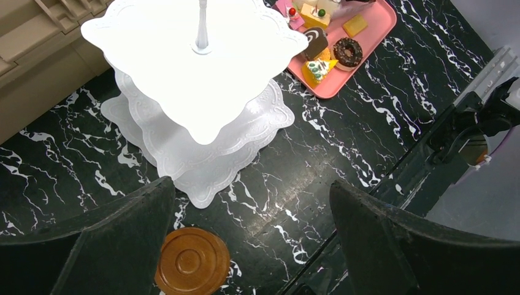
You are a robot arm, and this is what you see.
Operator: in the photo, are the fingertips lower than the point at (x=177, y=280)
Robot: no
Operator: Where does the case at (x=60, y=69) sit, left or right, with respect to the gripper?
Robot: left
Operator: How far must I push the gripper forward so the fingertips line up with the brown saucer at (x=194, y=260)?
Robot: roughly 5.3 centimetres
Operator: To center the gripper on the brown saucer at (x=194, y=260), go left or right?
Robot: left
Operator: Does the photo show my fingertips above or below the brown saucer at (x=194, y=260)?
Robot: above
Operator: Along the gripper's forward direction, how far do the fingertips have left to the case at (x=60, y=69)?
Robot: roughly 24.1 centimetres
